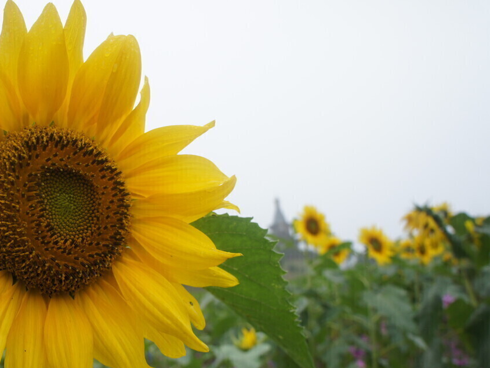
The scene depth at the sunflower petal near (26,359) is 0.338 m.
The scene depth at the large green leaf near (258,285) is 0.393 m.
The scene depth at the sunflower center disk near (50,209) is 0.381 m.
